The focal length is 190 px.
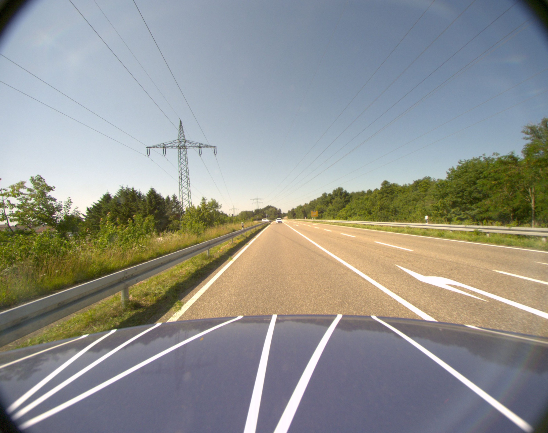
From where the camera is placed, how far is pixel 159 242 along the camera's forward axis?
11.4 metres

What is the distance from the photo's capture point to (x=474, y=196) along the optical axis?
1830cm

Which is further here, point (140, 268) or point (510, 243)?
point (510, 243)

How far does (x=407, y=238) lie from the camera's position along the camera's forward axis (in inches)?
511

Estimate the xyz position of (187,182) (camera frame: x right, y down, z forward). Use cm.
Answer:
(-1922, -799, 4239)

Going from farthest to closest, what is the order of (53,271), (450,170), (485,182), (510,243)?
1. (450,170)
2. (485,182)
3. (510,243)
4. (53,271)

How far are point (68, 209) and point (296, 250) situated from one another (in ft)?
50.1

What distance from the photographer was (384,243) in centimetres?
1117

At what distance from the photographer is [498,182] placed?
1553 cm

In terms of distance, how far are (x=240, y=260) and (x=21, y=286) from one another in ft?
18.3

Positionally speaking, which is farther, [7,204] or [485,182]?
[485,182]

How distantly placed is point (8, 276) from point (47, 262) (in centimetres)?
97

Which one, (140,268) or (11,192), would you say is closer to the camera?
(140,268)

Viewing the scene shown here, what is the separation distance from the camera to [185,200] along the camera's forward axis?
4399 centimetres

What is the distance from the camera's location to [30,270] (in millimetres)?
4788

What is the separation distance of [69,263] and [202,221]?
693 inches

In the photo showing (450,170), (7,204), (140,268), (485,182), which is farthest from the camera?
(450,170)

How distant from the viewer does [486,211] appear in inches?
704

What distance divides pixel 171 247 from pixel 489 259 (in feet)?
46.7

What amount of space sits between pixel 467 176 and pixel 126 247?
27995 mm

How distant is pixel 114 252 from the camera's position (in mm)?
8143

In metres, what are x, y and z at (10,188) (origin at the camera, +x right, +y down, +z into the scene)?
(-14.16, -1.63, 10.31)

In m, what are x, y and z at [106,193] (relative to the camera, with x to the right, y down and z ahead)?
(-52.86, -7.88, 60.41)
